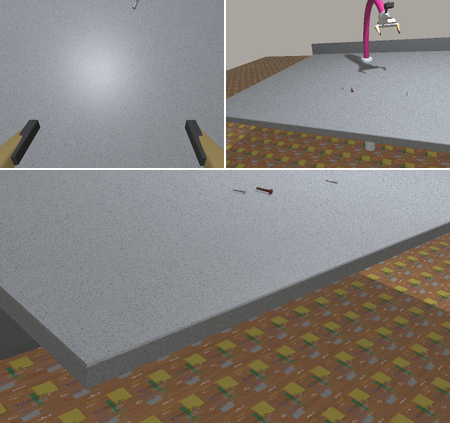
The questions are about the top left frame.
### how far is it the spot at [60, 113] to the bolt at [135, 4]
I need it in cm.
Around 27.7 cm, point to point.

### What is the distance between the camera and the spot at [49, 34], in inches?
About 15.4 in from the camera.

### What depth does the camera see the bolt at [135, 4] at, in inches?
Its depth is about 15.4 in.

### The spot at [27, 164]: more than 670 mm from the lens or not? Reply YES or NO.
NO.

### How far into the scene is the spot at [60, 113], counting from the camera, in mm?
355 mm.

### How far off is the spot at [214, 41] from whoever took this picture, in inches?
I'd say 14.6 in.

